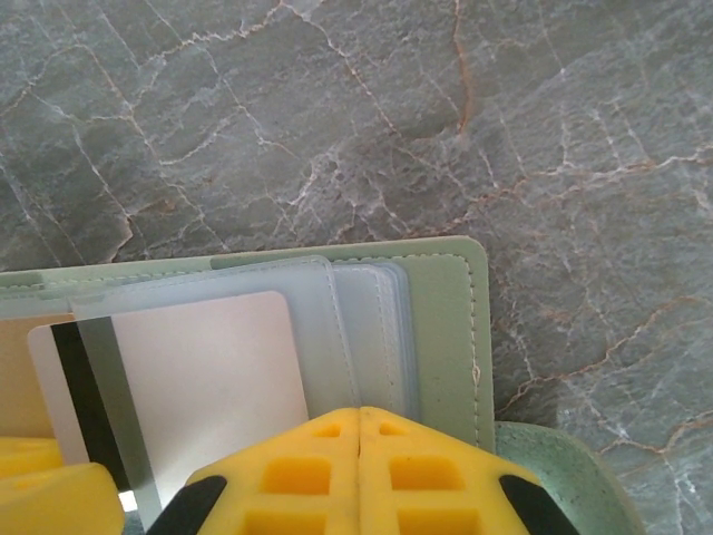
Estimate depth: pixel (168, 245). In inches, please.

About 3.9 in from the camera.

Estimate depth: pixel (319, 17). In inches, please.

About 3.3 in from the camera.

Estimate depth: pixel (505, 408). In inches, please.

About 3.7 in from the camera.

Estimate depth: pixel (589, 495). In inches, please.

About 3.5 in from the camera.

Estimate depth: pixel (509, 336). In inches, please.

About 3.6 in from the camera.

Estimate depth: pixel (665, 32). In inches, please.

About 3.0 in from the camera.

